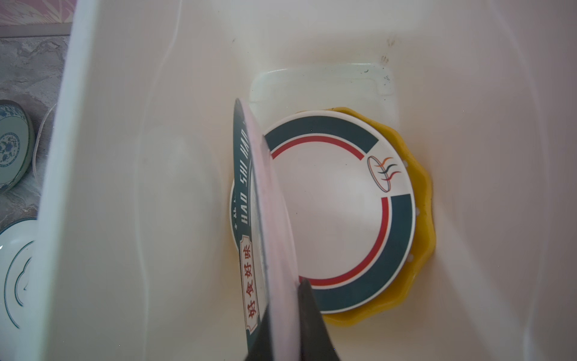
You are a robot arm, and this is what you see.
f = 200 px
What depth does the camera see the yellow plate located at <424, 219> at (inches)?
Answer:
6.9 in
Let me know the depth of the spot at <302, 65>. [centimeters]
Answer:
27.0 cm
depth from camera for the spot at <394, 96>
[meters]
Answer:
0.249 m
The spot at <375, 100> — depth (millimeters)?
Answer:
251 mm
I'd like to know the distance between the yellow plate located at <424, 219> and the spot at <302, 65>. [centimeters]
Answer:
22.1 cm
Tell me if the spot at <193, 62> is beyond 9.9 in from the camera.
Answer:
No
